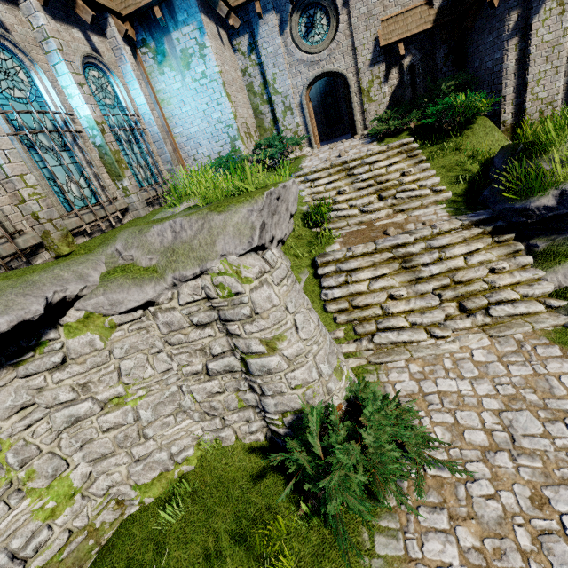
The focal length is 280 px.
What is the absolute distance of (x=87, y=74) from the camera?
333 inches

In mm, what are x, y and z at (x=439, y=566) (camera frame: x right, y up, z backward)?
(1890, -3429, -3445)

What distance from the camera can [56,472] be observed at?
14.4 ft

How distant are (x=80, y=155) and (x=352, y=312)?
8.36 metres

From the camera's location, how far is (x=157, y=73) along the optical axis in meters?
10.7

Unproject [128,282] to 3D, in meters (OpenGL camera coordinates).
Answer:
(-2.44, 0.02, -4.45)

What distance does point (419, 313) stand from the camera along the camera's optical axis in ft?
21.5

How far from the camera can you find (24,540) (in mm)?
4043

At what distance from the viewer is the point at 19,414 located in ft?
13.8

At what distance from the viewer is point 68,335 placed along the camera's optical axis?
14.2 feet

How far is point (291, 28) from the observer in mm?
11750

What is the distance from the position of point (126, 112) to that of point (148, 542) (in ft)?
38.6

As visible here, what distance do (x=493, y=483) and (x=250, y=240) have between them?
195 inches

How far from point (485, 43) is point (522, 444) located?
40.7 ft

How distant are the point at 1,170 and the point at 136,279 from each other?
4.07m

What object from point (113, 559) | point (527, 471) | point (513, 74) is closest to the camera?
point (527, 471)

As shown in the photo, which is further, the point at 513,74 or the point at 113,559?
the point at 513,74

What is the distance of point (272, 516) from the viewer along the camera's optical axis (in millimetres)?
4316

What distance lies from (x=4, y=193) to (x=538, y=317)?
37.4 ft

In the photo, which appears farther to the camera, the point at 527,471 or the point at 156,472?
the point at 156,472

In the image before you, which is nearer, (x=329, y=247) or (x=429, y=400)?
(x=429, y=400)

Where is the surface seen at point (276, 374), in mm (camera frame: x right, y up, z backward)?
(-124, -1499, -4680)

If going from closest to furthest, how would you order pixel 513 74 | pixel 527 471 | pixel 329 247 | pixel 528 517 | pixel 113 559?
pixel 528 517
pixel 527 471
pixel 113 559
pixel 329 247
pixel 513 74
